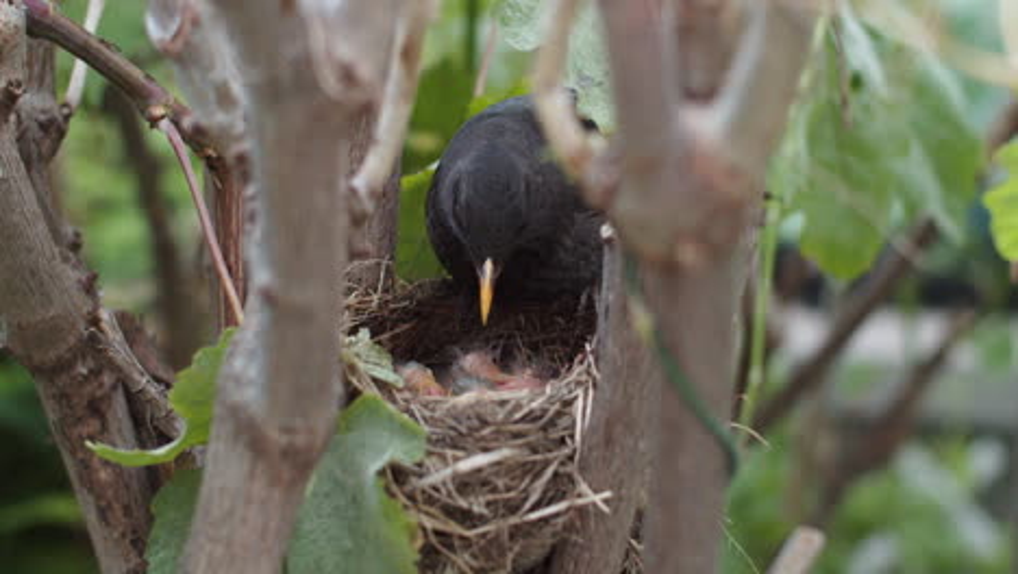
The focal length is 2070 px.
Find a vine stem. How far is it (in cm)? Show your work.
Pixel: (762, 314)
Edges: (745, 442), (775, 201)
Span in pixels = √((775 − 745)² + (442 − 201)²) = 243 px
Real span ≈ 12.2 cm
Depth = focal length × real span / span in pixels = 2070 × 12.2 / 243 = 103.9 cm
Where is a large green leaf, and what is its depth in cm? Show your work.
Pixel: (875, 148)
Edges: (849, 277), (895, 44)
Span in pixels = √((895 − 849)² + (277 − 44)²) = 237 px
Real span ≈ 11.8 cm
Depth = focal length × real span / span in pixels = 2070 × 11.8 / 237 = 103.1 cm
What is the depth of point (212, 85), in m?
0.758
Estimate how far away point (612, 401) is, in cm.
85.0
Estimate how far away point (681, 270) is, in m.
0.700
